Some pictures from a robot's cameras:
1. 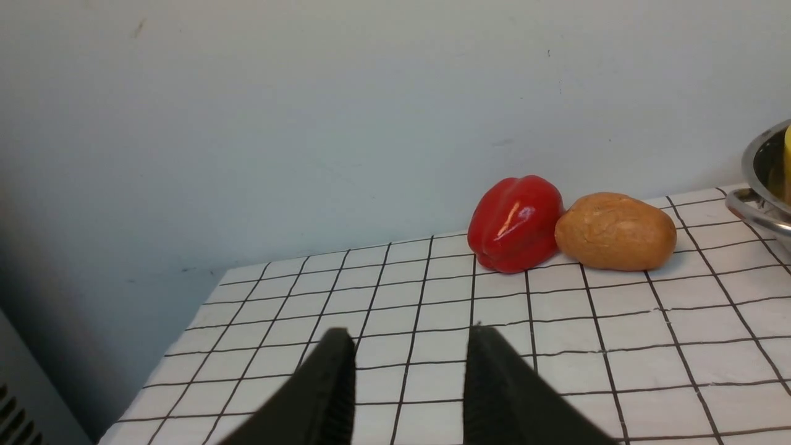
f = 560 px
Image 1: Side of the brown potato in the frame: right.
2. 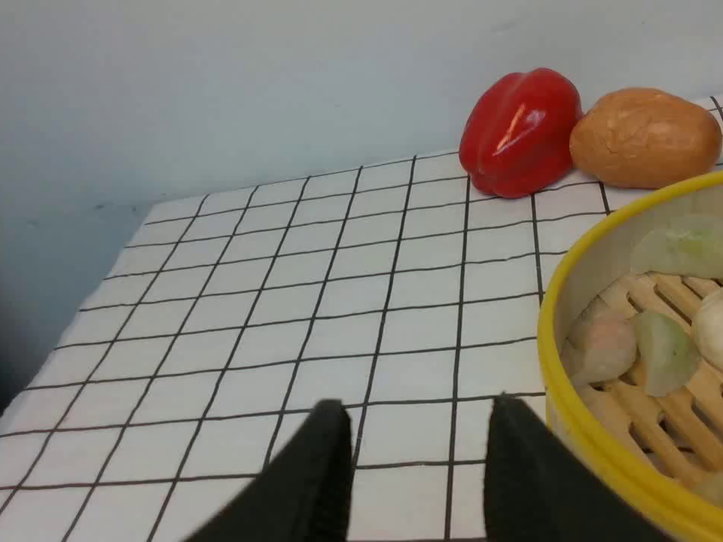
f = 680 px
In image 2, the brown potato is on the right.
